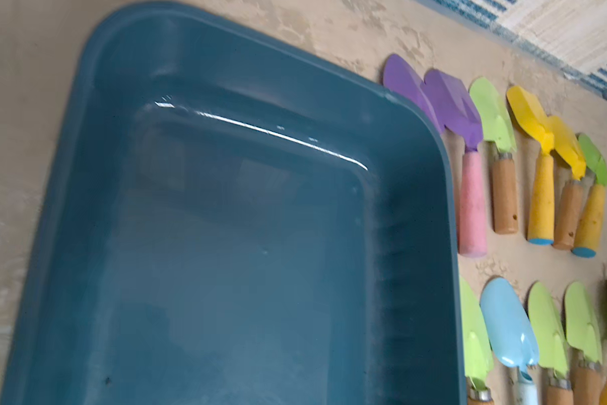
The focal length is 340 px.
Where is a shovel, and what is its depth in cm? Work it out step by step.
Position in the image: (496, 121)
Endpoints: (485, 78), (513, 233)
Span in the image = √((513 - 485)² + (233 - 78)²) = 158 px
True span ≈ 18.4 cm
Depth = focal length × true span / span in the image = 340 × 18.4 / 158 = 39.6 cm
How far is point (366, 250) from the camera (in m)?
0.287
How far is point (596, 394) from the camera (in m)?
0.410
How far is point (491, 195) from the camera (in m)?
0.394
